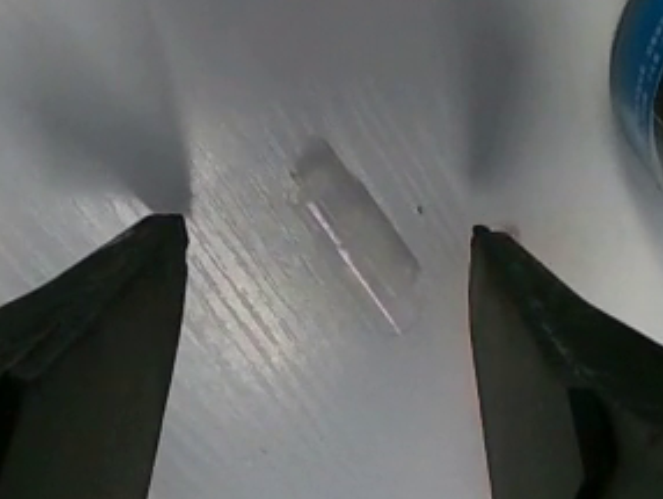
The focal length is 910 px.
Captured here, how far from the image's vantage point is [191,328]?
0.559 ft

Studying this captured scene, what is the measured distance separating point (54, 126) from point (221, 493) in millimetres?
90

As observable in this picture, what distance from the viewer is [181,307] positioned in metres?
0.151

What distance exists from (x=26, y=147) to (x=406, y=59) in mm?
62

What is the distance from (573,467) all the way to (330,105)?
85 mm

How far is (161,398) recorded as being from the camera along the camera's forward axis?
0.138 m

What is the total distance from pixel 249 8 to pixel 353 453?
9.9 centimetres

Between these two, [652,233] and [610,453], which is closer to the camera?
[610,453]

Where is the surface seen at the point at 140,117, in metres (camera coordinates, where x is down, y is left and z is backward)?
(-0.021, 0.030, -0.144)

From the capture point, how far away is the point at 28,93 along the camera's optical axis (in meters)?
0.140

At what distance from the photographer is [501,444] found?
113 mm

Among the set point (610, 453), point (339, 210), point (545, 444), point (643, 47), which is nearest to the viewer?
point (610, 453)

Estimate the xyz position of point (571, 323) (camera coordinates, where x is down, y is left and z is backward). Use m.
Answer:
(0.008, -0.026, -0.099)

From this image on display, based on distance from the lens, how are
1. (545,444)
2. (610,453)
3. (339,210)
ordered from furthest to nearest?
(339,210) > (545,444) > (610,453)

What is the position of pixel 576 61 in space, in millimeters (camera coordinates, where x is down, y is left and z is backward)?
(-31, -40, -146)

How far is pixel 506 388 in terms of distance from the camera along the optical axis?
0.358 feet

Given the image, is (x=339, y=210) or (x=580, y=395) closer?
(x=580, y=395)

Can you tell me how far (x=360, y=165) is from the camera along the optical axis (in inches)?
6.06

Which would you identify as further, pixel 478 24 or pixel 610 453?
pixel 478 24

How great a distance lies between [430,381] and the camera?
18.5 cm

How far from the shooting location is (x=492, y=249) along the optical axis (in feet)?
0.418

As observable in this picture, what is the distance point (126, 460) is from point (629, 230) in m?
0.099

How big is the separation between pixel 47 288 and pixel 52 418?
0.079 ft
